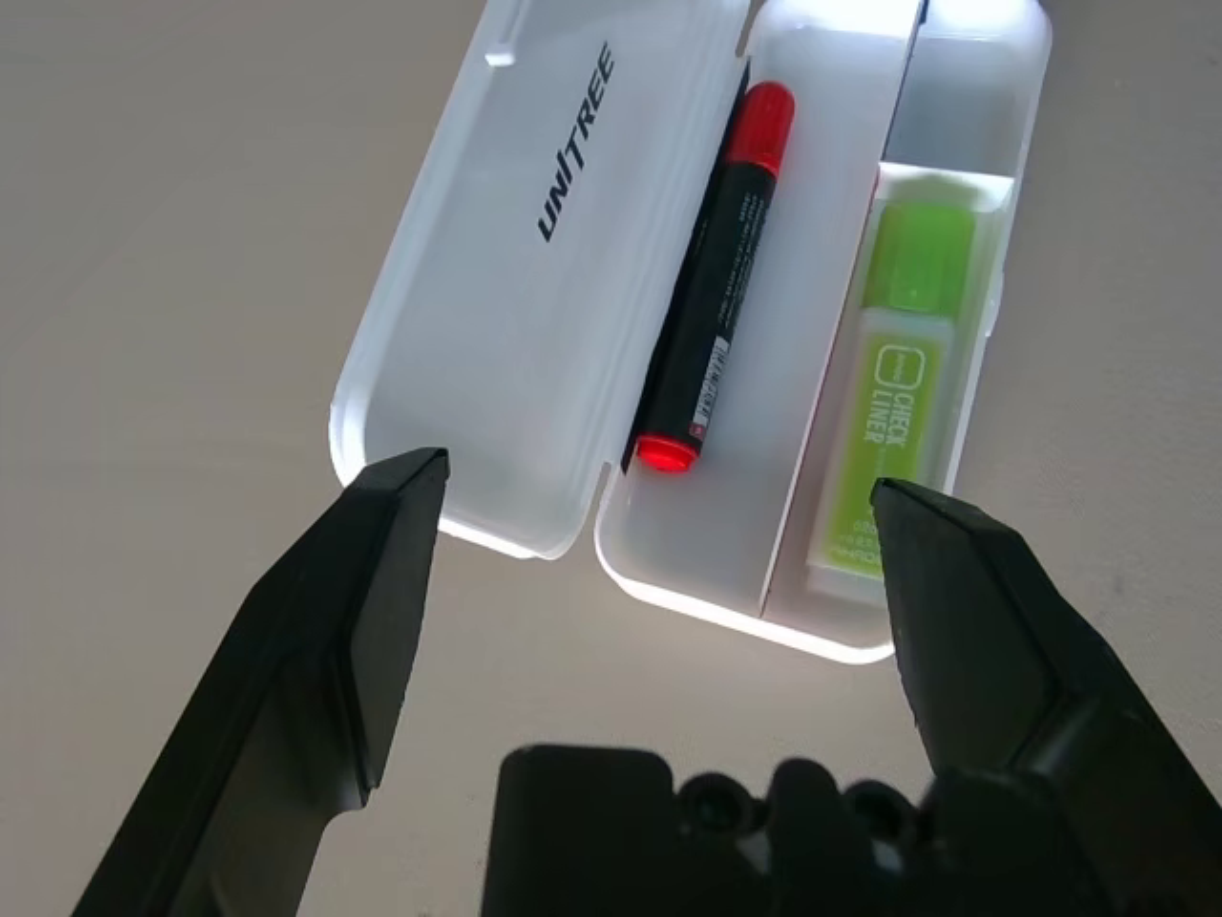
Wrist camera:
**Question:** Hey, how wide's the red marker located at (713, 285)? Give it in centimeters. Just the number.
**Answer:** 2.0

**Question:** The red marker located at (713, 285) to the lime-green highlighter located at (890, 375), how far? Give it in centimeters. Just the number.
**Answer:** 5.5

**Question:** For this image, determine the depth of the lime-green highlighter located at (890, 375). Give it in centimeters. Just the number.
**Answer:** 20.2

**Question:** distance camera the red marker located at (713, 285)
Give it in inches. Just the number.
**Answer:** 8.6

